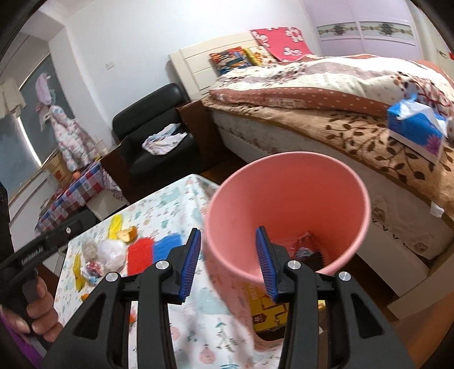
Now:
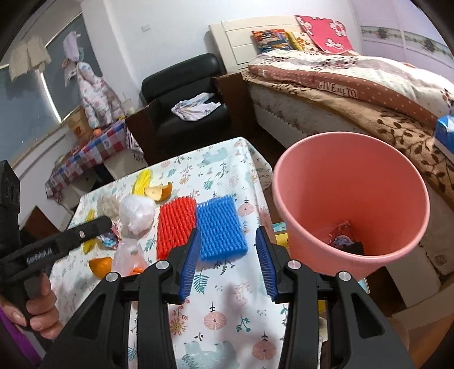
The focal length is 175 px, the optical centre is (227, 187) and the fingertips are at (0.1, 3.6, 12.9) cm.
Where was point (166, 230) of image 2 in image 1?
[133, 267]
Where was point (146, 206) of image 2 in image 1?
[117, 248]
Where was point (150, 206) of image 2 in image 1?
[121, 247]
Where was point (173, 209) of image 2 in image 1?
[136, 249]
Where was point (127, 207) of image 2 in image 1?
[103, 250]
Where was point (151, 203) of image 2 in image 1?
[121, 245]
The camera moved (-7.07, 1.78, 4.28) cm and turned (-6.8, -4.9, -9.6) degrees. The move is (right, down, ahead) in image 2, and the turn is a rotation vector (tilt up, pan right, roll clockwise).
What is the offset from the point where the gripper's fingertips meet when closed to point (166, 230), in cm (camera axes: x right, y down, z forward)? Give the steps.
Match in image 1: (133, 267)
Lens distortion: too large to triangulate
Depth ~ 22.0 cm
Right of the camera ~ -8.1 cm
Down from the camera ~ 5.7 cm
From the fingertips = (right, down, depth) - fingertips = (-8.1, 5.7, 22.0) - (0.1, 3.6, 12.9) = (-8.2, 2.1, 9.1) cm
Between the fingers? no
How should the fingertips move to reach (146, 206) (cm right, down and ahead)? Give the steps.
Match in image 1: (117, 248)
Lens distortion: too large to triangulate
Depth ~ 25.4 cm
Right of the camera ~ -12.9 cm
Down from the camera ~ 3.0 cm
From the fingertips = (right, down, depth) - fingertips = (-12.9, 3.0, 25.4) - (0.1, 3.6, 12.9) = (-13.0, -0.6, 12.5) cm
Between the fingers? no
